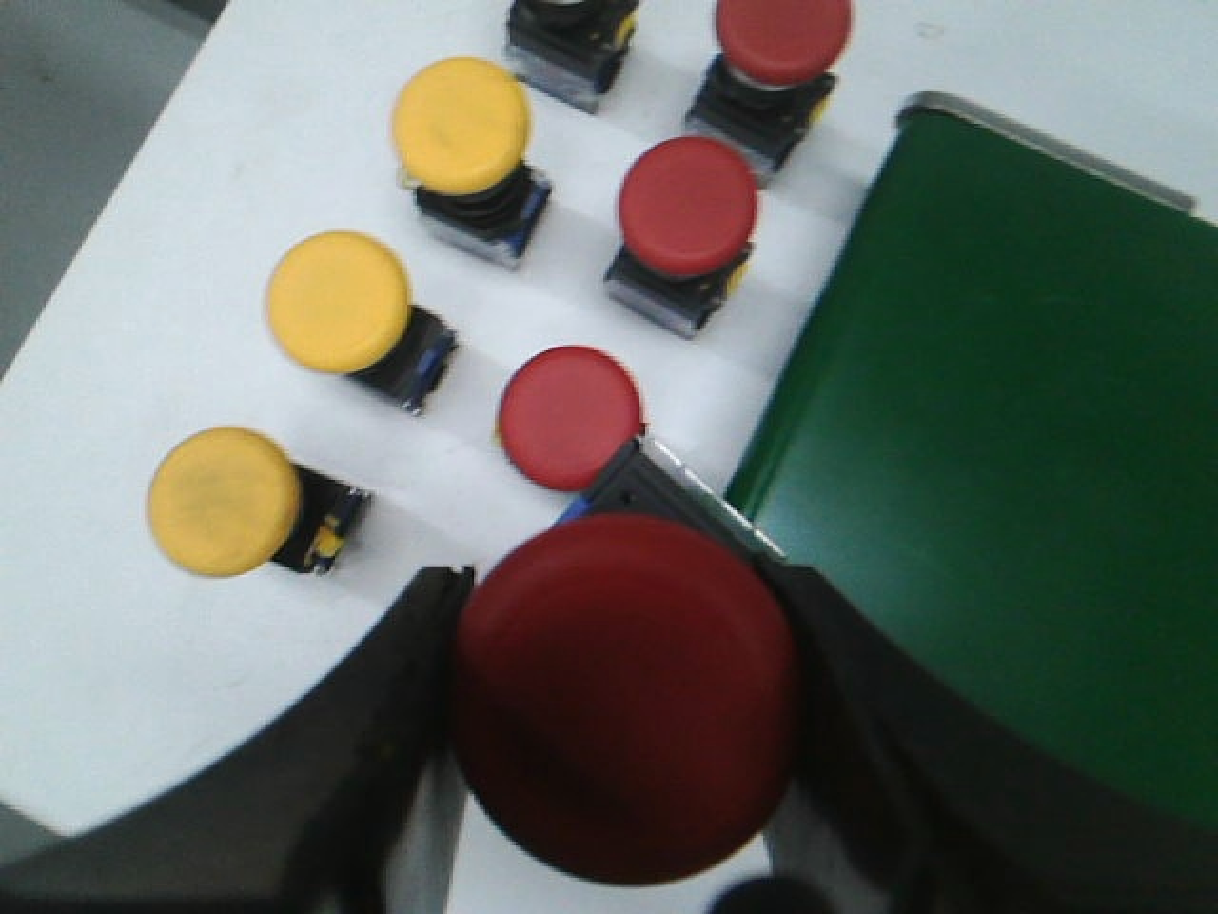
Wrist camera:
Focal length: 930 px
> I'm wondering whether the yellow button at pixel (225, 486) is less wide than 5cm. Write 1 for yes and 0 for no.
1
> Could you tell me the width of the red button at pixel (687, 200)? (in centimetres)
~3.6cm.
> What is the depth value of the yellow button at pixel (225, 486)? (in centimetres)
~24.0cm.
